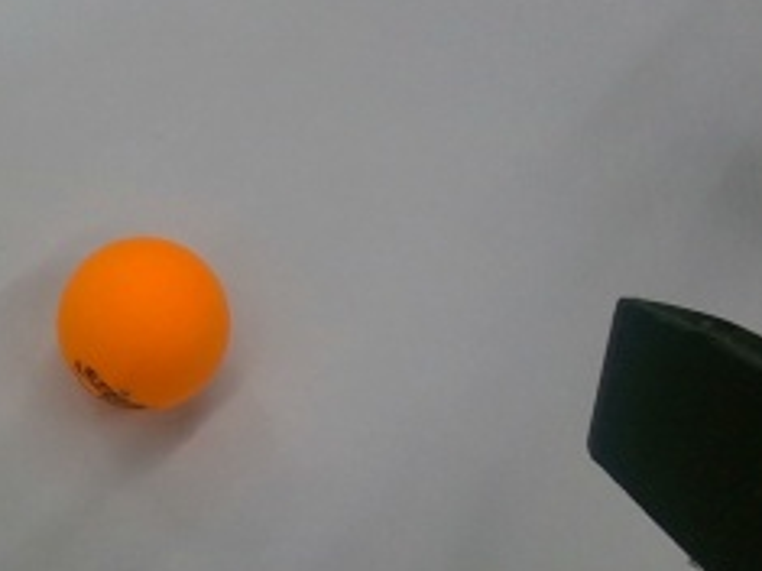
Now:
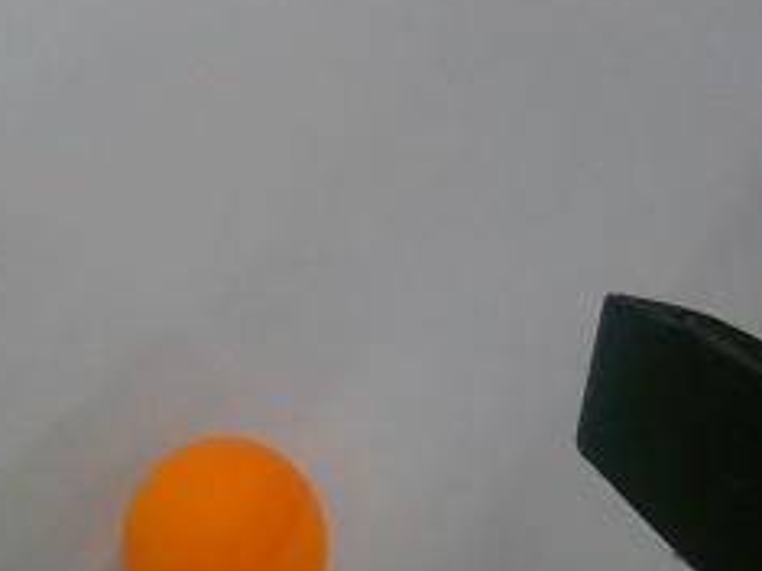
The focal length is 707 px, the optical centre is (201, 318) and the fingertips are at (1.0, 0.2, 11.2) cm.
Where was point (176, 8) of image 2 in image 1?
out of view
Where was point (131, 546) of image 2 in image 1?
[64, 313]
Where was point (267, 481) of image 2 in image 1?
[184, 273]
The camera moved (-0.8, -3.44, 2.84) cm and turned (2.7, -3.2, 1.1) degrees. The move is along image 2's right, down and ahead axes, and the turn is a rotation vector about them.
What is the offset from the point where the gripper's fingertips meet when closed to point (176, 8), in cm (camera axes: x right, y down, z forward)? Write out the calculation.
Same point in image 1: out of view, so can't triangulate
Estimated depth ≈ 24.0 cm
Right of the camera = (x - centre x) · depth / focal length = (176 - 201) · 24.0 / 707 = -0.8 cm
Down from the camera = (y - centre y) · depth / focal length = (8 - 318) · 24.0 / 707 = -10.5 cm
From the fingertips = (right, down, depth) - fingertips = (-0.8, -10.5, 24.0) - (1.0, 0.2, 11.2) = (-1.8, -10.7, 12.8) cm
Between the fingers? no
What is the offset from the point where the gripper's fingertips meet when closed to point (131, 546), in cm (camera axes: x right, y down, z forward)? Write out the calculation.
Same point in image 1: (64, 313)
Lens distortion: small
Without the rotation = (64, 313) rotated by (-2.7, 3.2, -1.1) degrees = (105, 348)
Disparity in y = 348 - 546 = -198 px
Pixels from centre = 348 - 318 = 30 px
Depth = (focal length · move down - pixels from centre · move ahead) / disparity = (707 · (-3.44) - 30 · 2.84) / (-198) = (-2432.08 - 85.2) / (-198) = -2517.28 / (-198) = 12.7 cm
Right of the camera = (x - centre x) · depth / focal length = (131 - 201) · 12.7 / 707 = -1.3 cm
Down from the camera = (y - centre y) · depth / focal length = (546 - 318) · 12.7 / 707 = 4.1 cm
From the fingertips = (right, down, depth) - fingertips = (-1.3, 4.1, 12.7) - (1.0, 0.2, 11.2) = (-2.3, 3.9, 1.5) cm
Between the fingers? no
